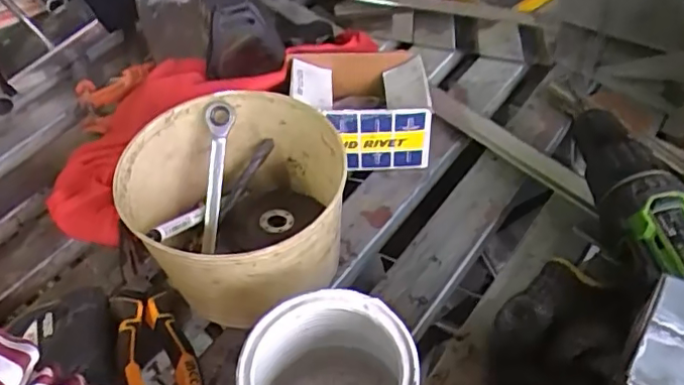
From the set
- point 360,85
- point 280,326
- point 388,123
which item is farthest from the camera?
point 360,85

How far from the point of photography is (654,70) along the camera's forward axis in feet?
1.955

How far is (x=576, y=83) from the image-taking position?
1.919 feet

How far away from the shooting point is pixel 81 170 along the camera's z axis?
1.787 feet

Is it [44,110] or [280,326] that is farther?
[44,110]

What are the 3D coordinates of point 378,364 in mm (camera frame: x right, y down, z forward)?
(25, 119, 414)

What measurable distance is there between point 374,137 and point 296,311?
0.203 metres

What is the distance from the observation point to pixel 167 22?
1.837ft

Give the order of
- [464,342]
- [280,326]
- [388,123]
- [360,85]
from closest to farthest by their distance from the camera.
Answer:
[280,326] → [464,342] → [388,123] → [360,85]

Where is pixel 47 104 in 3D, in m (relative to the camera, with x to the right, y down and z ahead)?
(-0.333, -0.100, 0.678)

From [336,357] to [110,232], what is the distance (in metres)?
0.250

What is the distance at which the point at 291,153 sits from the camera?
50.3 centimetres

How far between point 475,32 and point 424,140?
193 mm

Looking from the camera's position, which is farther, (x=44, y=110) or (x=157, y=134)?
(x=44, y=110)

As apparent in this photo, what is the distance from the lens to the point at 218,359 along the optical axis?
0.460 metres

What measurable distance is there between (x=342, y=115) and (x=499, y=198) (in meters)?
0.157

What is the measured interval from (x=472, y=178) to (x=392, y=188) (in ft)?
0.241

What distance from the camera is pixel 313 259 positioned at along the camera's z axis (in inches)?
16.88

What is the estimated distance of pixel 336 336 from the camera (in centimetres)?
41.2

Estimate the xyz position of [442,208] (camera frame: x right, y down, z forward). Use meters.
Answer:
(0.088, 0.014, 0.523)

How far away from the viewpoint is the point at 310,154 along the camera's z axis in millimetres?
487

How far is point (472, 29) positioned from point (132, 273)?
42.9 centimetres

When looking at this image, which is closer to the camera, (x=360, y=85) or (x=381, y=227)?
(x=381, y=227)
